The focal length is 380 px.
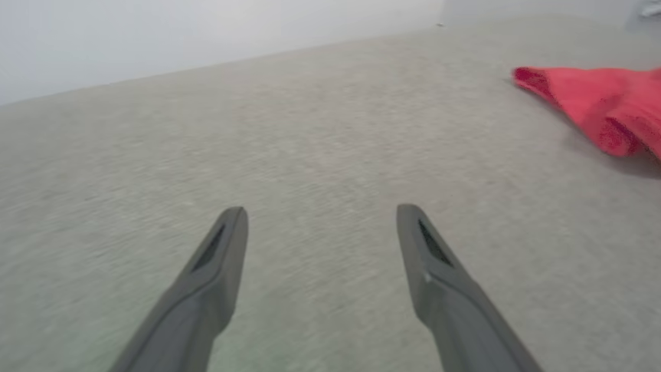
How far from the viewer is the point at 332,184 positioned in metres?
0.225

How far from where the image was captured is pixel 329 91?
0.308 meters

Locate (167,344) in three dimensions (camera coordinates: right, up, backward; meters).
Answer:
(-0.028, -0.027, -0.067)

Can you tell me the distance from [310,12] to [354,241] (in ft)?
1.333

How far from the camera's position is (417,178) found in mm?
235

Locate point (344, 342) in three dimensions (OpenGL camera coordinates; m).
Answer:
(0.006, -0.065, -0.161)

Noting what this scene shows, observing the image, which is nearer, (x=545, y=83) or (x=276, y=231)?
(x=276, y=231)

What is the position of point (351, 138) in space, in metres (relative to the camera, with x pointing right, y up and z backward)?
(0.015, 0.033, -0.260)

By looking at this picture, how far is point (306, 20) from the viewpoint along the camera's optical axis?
0.504 metres

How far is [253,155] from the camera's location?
0.791ft

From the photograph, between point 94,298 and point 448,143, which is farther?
point 448,143

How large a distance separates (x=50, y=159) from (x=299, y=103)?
0.172 metres

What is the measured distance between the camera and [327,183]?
0.226 meters

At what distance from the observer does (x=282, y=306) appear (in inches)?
6.68

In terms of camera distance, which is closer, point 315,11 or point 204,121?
point 204,121

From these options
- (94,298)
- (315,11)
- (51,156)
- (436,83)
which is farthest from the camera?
(315,11)

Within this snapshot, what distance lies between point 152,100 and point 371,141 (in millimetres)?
174

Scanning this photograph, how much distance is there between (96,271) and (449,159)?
21.1 centimetres

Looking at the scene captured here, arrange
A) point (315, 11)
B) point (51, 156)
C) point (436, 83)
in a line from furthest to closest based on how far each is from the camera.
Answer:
point (315, 11) > point (436, 83) > point (51, 156)

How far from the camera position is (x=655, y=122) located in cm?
22.1

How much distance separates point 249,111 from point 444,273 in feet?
0.754

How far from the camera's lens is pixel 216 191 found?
0.705ft

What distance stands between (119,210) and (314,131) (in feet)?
0.425
